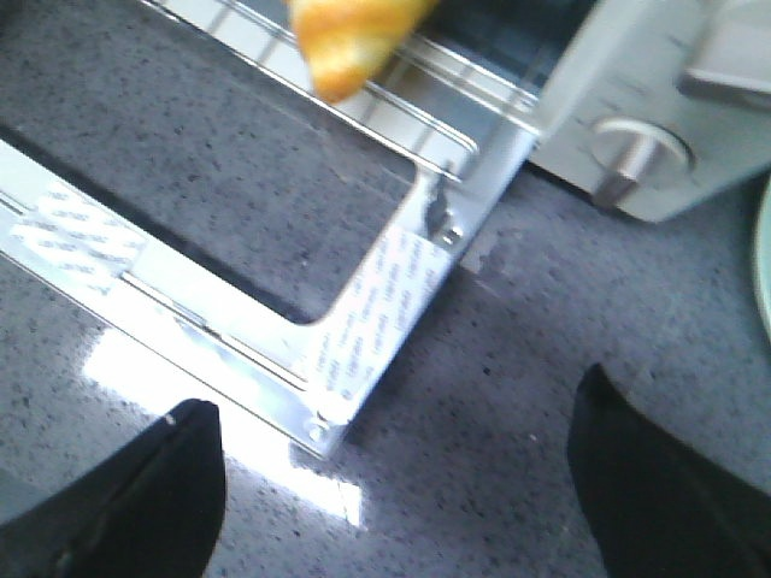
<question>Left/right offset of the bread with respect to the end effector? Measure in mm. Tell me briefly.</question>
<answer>15 mm to the left, approximately.</answer>
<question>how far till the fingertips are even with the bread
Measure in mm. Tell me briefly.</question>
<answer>113 mm ahead.</answer>
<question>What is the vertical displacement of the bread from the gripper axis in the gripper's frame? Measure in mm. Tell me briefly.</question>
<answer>Approximately 75 mm up.</answer>
